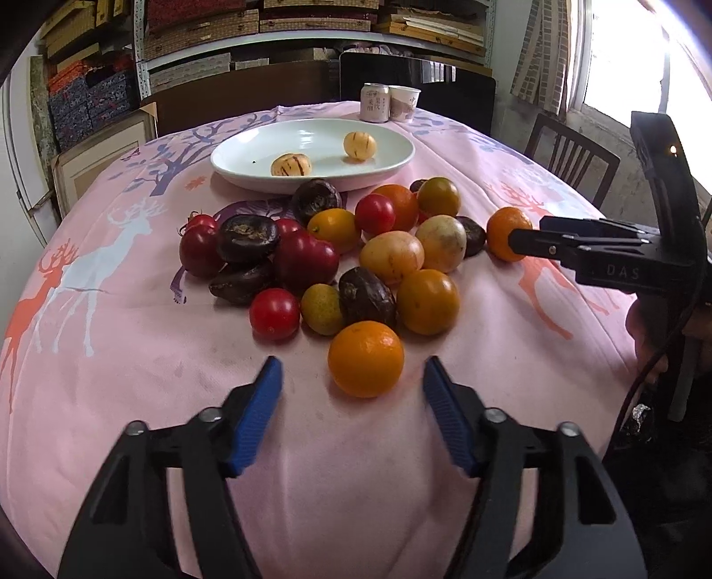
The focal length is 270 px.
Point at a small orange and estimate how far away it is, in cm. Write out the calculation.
Location: (366, 359)
Edge pixels: (363, 320), (369, 398)
Span in pixels = √((369 - 363)² + (398 - 320)²) = 78 px
Actual span ≈ 3.6 cm
Depth = focal length · actual span / span in pixels = 270 · 3.6 / 78 = 12.5 cm
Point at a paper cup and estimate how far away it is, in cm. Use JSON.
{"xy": [404, 103], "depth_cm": 49.3}
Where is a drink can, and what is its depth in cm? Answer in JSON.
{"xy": [375, 103], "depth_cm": 48.4}
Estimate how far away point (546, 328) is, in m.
0.157
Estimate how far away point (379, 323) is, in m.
0.129
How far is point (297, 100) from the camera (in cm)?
103.1
